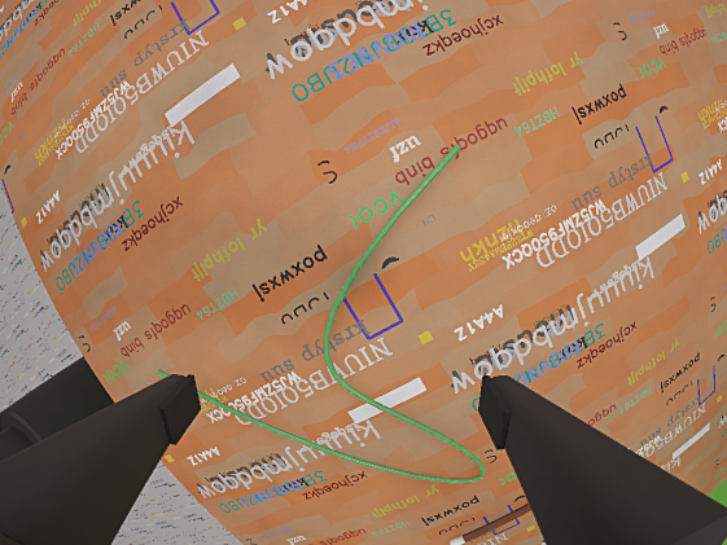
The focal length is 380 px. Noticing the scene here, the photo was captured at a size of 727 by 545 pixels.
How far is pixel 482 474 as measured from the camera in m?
0.24

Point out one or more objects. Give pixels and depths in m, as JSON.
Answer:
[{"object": "pencil", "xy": [490, 526], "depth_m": 0.248}]

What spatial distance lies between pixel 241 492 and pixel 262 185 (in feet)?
0.75

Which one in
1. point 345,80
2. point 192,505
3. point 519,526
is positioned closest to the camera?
point 345,80

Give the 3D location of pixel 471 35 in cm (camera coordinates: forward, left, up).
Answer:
(18.2, -6.1, 13.6)

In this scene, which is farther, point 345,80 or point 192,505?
point 192,505

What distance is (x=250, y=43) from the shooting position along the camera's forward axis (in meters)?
0.18

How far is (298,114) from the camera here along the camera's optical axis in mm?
194

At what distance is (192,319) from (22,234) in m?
0.17

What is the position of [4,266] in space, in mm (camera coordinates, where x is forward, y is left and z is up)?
(1141, 1587, 39)

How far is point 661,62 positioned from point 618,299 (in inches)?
6.80

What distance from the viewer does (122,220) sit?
20.8cm

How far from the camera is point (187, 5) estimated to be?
7.05 inches

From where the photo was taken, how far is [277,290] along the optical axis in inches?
8.47

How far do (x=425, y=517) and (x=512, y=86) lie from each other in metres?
0.31

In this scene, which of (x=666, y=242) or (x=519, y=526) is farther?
(x=519, y=526)

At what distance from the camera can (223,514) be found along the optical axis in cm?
25.6

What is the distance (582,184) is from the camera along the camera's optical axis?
19.8 cm
